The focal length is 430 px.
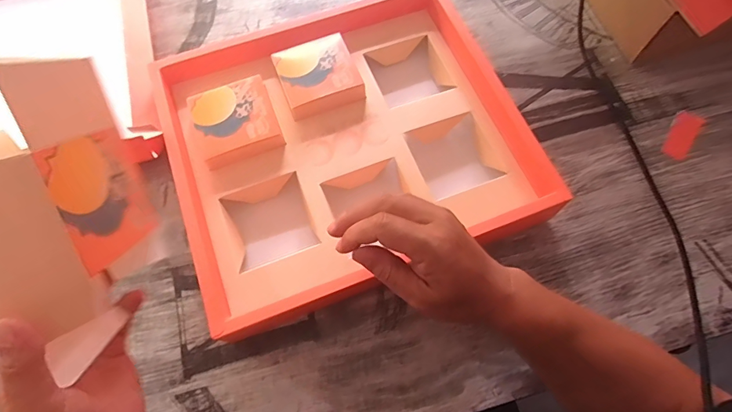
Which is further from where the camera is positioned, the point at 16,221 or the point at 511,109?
the point at 511,109

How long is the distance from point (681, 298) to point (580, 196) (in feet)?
0.46

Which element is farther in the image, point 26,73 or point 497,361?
point 497,361

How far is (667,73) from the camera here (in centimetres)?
52.8

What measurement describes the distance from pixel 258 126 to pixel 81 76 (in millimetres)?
180

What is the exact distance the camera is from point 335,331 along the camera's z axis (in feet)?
1.42

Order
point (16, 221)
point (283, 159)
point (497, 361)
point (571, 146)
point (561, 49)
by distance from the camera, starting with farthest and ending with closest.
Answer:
1. point (561, 49)
2. point (571, 146)
3. point (283, 159)
4. point (497, 361)
5. point (16, 221)

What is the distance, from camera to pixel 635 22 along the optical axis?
0.52 metres

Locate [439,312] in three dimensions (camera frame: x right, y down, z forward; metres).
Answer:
(0.055, 0.080, 0.321)

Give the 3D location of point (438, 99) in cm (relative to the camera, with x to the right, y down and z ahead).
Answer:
(8.4, -12.3, 49.4)

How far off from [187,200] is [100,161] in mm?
131

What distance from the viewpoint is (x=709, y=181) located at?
489 mm

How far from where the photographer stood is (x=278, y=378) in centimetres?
41.1

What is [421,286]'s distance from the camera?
12.41 inches

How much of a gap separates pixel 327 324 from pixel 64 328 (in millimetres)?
233

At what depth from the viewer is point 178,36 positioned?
574 millimetres

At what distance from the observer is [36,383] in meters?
0.24

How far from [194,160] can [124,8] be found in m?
0.25

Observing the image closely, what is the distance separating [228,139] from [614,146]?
0.44 meters

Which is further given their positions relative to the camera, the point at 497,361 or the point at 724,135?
the point at 724,135

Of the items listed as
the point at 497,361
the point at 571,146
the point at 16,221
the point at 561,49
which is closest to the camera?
the point at 16,221

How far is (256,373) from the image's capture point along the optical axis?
0.41 m

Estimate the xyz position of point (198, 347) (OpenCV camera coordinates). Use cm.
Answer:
(-16.7, 14.1, 42.4)
